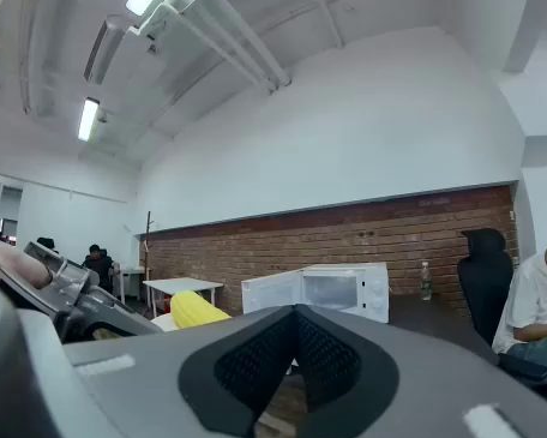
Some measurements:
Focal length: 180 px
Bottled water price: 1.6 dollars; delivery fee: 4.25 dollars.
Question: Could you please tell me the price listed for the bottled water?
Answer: The bottled water is listed at 1.6 dollars.

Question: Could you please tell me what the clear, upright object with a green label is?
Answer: A plastic bottle

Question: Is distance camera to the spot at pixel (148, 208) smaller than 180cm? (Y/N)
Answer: N

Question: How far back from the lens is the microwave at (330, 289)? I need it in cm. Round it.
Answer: 89

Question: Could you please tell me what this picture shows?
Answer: It shows a wide-angle view of an indoor workspace with a dark gripper in the foreground, a table holding several items, and a wall that is brick below and white above.

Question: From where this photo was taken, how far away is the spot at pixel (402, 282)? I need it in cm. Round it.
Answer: 99

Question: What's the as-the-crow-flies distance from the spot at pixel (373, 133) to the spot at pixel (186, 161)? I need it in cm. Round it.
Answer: 250

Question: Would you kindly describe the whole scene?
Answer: The view is from a gripper over a table in a high-ceilinged room with white pipes and bright strip lights overhead. A white microwave with its door open, a bottle and something bright yellow are in front of a brick wall with white above it. A person is partly visible at the right edge beside a black chair, and there are people and white tables in the background at the left.

